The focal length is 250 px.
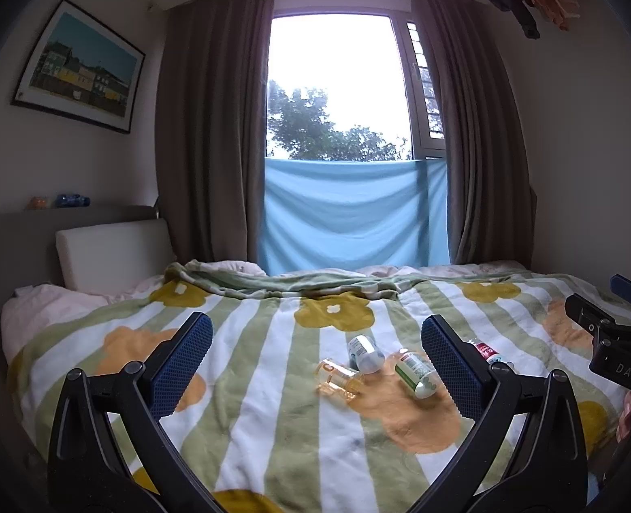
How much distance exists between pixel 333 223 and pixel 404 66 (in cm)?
110.5

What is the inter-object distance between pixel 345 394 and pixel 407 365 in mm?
128

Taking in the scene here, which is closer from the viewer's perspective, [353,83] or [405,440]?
[405,440]

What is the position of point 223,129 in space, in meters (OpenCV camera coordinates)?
(-0.441, -0.601, 1.022)

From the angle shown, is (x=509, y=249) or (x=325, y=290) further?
(x=509, y=249)

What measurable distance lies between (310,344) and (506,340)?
51.4cm

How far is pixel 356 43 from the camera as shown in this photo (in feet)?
3.731

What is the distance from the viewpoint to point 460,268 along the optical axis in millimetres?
1068

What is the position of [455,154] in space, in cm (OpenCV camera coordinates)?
(73.6, -53.0, 108.8)

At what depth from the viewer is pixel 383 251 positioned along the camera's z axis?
135.3 centimetres

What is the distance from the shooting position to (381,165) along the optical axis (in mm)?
1282

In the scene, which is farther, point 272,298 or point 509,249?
point 509,249

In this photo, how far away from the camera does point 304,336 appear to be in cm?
63.5

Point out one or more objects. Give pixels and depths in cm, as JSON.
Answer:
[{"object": "pillow", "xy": [112, 254], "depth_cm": 71.5}, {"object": "blue cloth", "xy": [351, 214], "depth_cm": 132.4}, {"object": "blanket", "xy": [246, 441], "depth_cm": 29.8}, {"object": "blue-label bottle", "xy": [365, 353], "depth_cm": 47.4}]

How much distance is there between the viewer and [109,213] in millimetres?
757

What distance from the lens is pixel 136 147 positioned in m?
0.965

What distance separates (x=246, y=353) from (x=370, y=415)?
1.072 ft

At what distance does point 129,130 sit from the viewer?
0.886 meters
